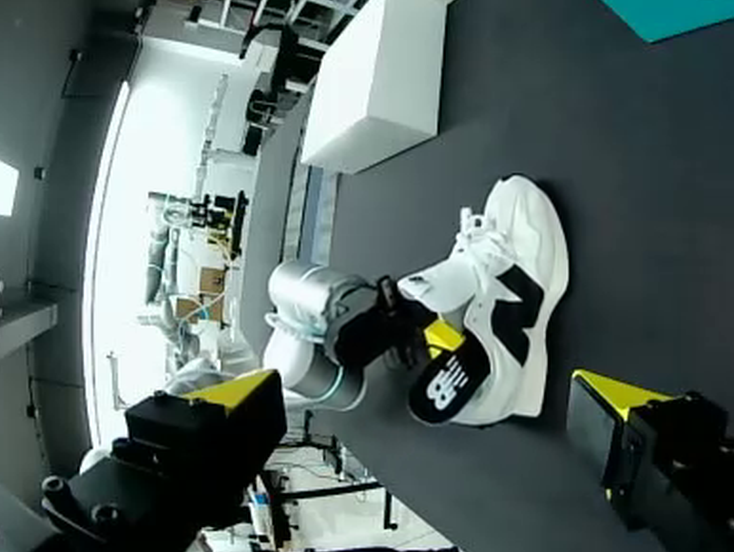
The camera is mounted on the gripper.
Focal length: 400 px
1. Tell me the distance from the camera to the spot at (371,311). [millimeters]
approximately 481 millimetres
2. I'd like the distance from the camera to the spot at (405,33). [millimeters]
approximately 624 millimetres
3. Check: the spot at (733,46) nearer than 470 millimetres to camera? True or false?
true
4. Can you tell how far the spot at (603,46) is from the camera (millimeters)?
approximately 349 millimetres
